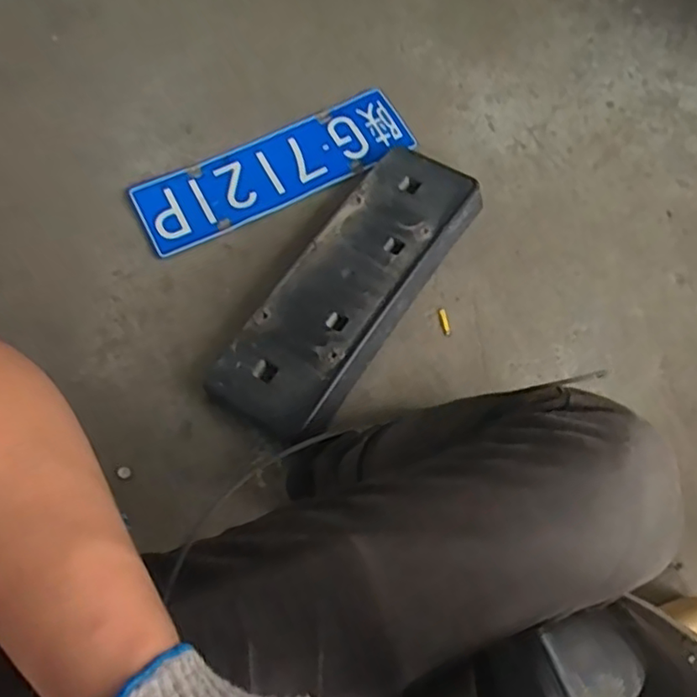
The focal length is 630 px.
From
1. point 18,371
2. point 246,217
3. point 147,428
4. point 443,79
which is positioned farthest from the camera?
point 443,79

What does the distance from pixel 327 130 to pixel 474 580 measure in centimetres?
84.6

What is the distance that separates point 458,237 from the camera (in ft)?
3.00

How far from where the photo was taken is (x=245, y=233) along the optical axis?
96.0 cm

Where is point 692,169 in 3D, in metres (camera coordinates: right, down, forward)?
(0.542, -0.283, 0.962)

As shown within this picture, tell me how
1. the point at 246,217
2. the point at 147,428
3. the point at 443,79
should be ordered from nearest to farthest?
the point at 147,428 → the point at 246,217 → the point at 443,79

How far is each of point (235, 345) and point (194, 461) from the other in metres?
0.16

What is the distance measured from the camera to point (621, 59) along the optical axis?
1.08 m

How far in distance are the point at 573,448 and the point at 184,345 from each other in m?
0.65

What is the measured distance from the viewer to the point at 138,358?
0.88m

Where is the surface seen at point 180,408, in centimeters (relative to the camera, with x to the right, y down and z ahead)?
(-22.3, 8.0, 84.8)

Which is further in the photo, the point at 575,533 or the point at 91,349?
the point at 91,349

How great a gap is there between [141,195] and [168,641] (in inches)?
33.49

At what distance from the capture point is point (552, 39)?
109.5 centimetres

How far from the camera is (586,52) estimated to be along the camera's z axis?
108.4cm

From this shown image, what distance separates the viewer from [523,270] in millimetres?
899

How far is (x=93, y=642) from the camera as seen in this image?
22.8 centimetres

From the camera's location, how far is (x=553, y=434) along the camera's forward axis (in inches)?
14.26

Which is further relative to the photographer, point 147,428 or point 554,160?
point 554,160

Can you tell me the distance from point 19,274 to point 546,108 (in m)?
0.86

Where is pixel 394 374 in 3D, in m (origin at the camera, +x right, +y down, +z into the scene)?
(0.062, 0.035, 0.845)

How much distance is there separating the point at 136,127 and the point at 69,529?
0.95m

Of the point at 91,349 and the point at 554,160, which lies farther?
the point at 554,160
